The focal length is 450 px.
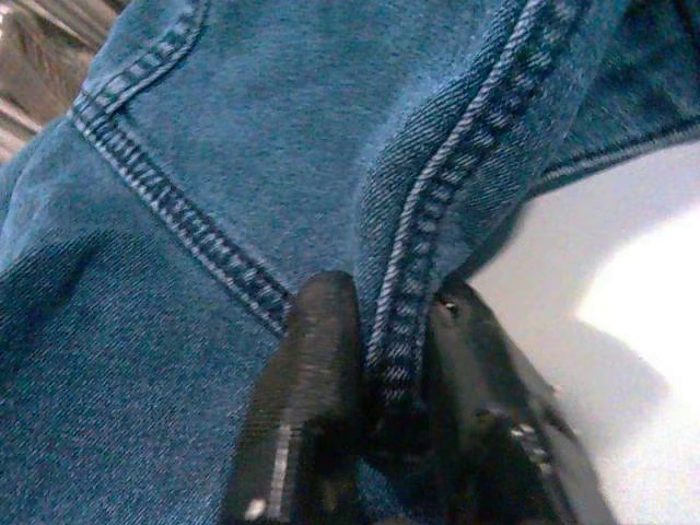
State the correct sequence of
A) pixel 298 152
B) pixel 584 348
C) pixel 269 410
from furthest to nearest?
pixel 298 152, pixel 584 348, pixel 269 410

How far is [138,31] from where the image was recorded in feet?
0.47

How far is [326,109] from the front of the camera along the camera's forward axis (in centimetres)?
12.2

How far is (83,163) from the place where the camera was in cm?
13.6

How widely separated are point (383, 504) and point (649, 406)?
5.1 cm

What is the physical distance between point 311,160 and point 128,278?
58 millimetres

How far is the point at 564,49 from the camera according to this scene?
81mm

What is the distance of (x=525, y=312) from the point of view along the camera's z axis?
0.09 m

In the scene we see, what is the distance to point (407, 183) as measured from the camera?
0.264 ft

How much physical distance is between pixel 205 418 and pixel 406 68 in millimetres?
97

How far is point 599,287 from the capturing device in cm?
9.1

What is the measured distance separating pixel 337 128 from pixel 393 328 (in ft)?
0.21

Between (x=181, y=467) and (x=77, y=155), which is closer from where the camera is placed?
(x=181, y=467)

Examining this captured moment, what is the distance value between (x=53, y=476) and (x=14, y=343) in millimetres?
33

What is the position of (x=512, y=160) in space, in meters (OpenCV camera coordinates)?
(0.030, -0.020, 0.085)

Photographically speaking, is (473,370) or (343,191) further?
(343,191)

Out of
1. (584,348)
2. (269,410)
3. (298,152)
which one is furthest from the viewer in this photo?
(298,152)

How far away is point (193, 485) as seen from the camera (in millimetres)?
96

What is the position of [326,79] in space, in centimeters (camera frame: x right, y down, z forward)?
(-0.8, -5.1, 12.4)

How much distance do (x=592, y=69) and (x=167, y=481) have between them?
12.1cm

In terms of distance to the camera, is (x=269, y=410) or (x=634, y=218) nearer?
(x=269, y=410)

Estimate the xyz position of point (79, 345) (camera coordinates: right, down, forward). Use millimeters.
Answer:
(-69, 21, 110)

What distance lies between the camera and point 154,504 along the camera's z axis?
0.311 feet
